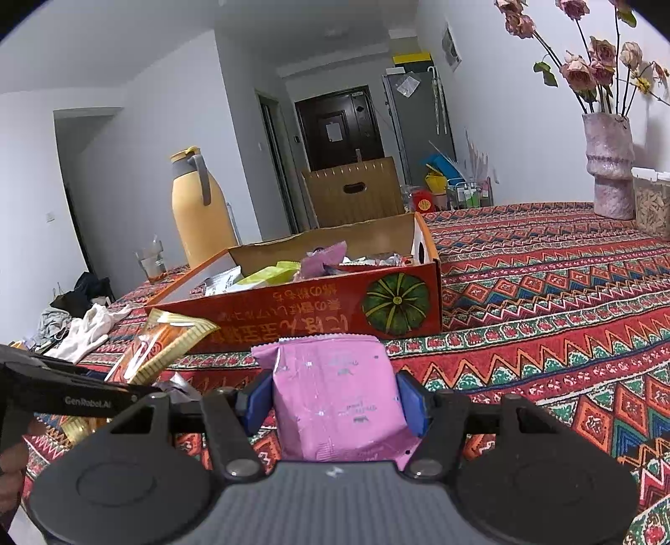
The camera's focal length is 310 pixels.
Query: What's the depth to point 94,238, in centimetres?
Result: Estimated at 317.6 cm.
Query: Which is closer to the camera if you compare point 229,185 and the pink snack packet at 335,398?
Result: The pink snack packet at 335,398, it seems.
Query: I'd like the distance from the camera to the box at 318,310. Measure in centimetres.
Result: 27.6 cm.
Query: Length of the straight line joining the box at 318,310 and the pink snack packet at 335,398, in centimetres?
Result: Straight line: 15.7 cm.
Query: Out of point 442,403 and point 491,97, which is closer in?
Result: Point 442,403 is nearer the lens.
